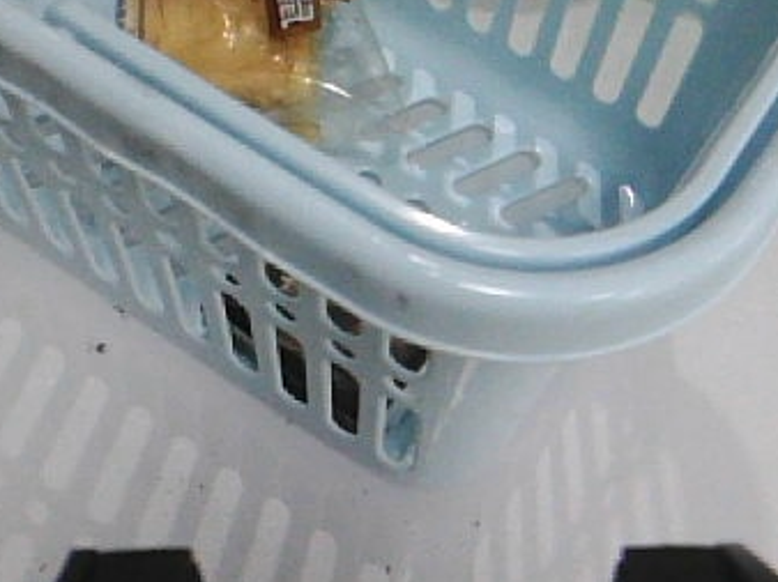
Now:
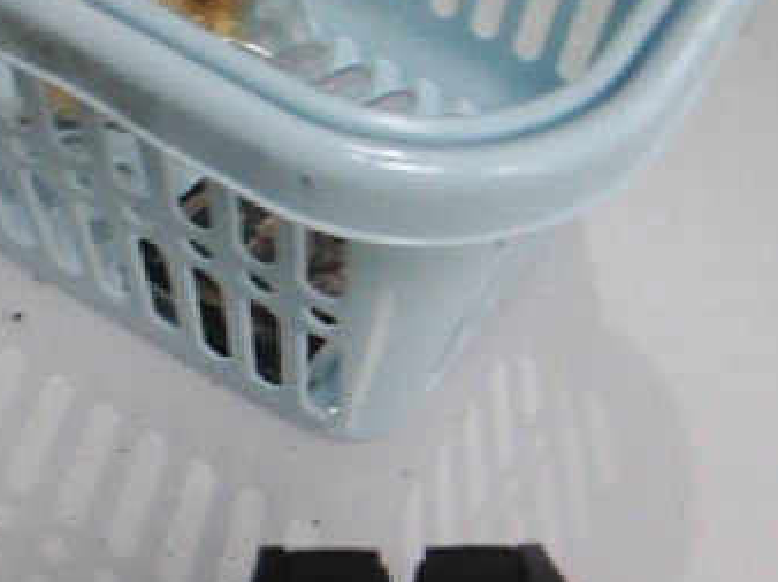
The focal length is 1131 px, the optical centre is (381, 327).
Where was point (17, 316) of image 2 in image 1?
[100, 346]
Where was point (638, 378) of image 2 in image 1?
[708, 428]
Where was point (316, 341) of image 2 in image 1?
[394, 403]
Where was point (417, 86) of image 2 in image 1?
[493, 122]
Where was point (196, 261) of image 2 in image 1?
[281, 322]
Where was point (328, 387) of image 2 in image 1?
[401, 431]
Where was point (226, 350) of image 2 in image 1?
[305, 398]
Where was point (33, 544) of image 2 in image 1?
hidden
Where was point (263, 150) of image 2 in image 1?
[360, 267]
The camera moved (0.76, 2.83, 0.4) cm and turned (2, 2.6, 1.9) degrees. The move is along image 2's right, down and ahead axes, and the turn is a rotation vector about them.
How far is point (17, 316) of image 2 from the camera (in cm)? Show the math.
Same point in image 1: (100, 346)
Lens distortion: small
Corrected for the turn = (100, 346) rotated by (-2, -2.6, -1.9) degrees = (46, 396)
Shift in y = 396 - 316 = 80 px
Pixels from centre = 396 - 327 = 69 px
Depth = (focal length · move down - pixels from centre · move ahead) / shift = (1131 · 2.83 - 69 · 0.4) / 80 = (3200.73 - 27.6) / 80 = 3173.13 / 80 = 39.7 cm
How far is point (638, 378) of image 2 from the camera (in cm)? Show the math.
Same point in image 1: (708, 428)
Lens distortion: small
Corrected for the turn = (708, 428) rotated by (-2, -2.6, -1.9) degrees = (658, 456)
Shift in y = 456 - 378 = 78 px
Pixels from centre = 456 - 327 = 129 px
Depth = (focal length · move down - pixels from centre · move ahead) / shift = (1131 · 2.83 - 129 · 0.4) / 78 = (3200.73 - 51.6) / 78 = 3149.13 / 78 = 40.4 cm
